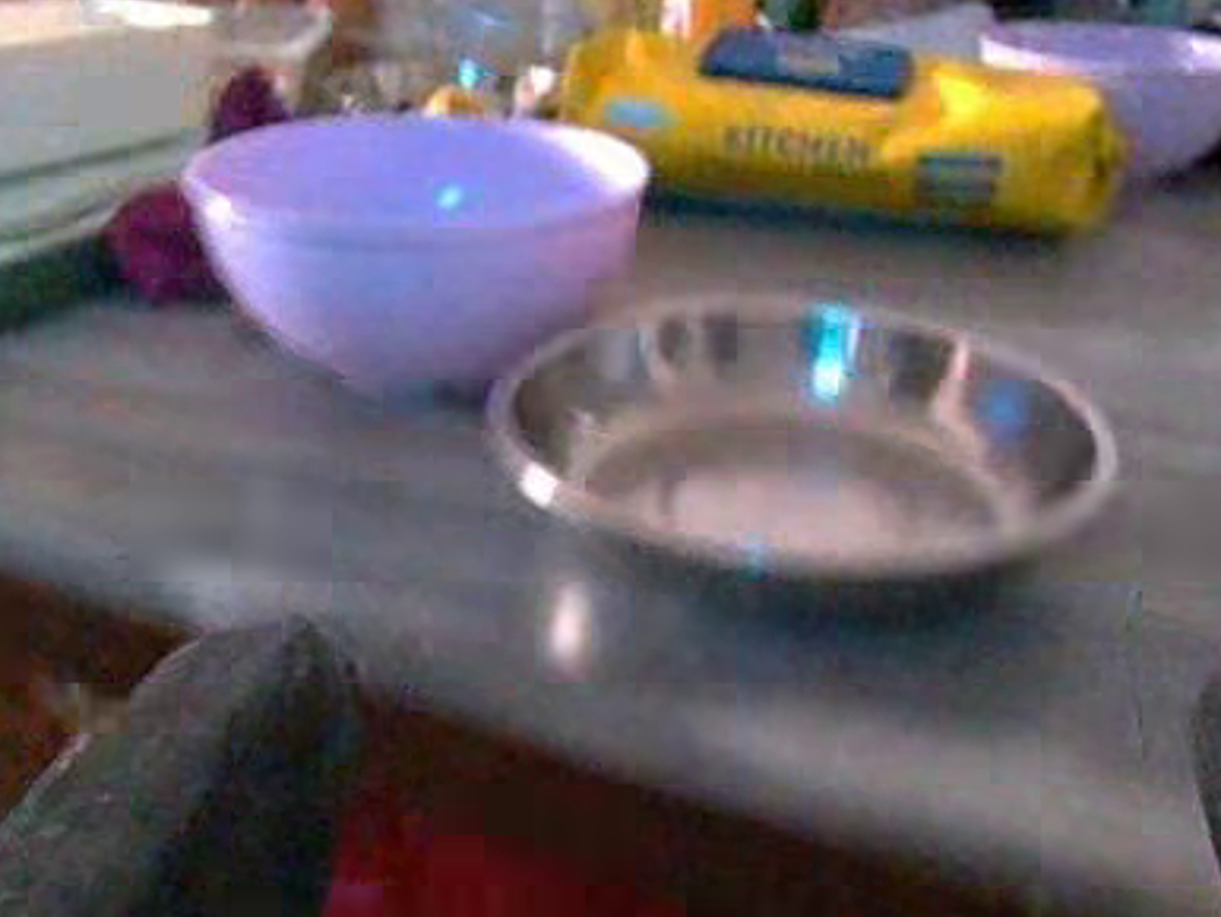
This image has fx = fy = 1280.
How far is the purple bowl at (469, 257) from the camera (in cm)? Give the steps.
True span: about 12.1 cm
Edges: (213, 257), (624, 257)
Apparent span = 624 - 213 = 411 px
Depth = focal length * true span / apparent span = 1280 * 12.1 / 411 = 37.7 cm
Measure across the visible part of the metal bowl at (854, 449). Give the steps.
True span: about 15.2 cm
Edges: (491, 402), (1115, 483)
Apparent span = sqrt((1115 - 491)^2 + (483 - 402)^2) = 629 px
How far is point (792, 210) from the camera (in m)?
0.577
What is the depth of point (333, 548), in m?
0.328
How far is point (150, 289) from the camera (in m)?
0.464
